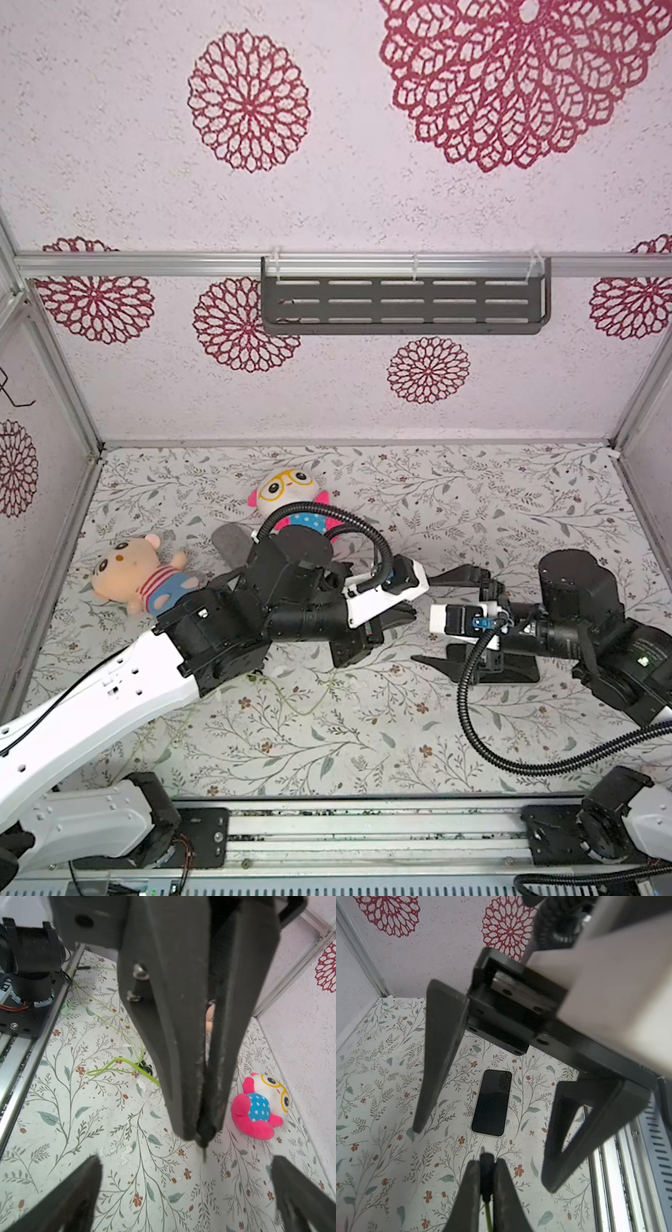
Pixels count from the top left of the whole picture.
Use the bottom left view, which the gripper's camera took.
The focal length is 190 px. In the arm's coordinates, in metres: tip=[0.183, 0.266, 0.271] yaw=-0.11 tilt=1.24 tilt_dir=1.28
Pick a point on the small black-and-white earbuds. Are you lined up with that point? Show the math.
Small black-and-white earbuds: pixel (145, 1066)
Where the gripper would land if lowered vertically: (106, 1214)
Gap right in the image ≈ 0.012 m
Gap up in the image ≈ 0.250 m
Image right, in the arm's axes = (cos(yaw), sin(yaw)) = (cos(-0.11), sin(-0.11)) = (0.994, -0.110)
Image up, in the arm's axes = (-sin(yaw), cos(yaw)) = (0.110, 0.994)
Move = gap right · image right + gap up · image up = 0.012 · (0.994, -0.110) + 0.250 · (0.110, 0.994) = (0.039, 0.247) m
Goal = tip + move = (0.183, 0.266) + (0.039, 0.247) = (0.222, 0.513) m
Distance to move = √(0.039² + 0.247²) = 0.250 m
Lined up (within 0.02 m)? 0.250 ≥ 0.02, so no
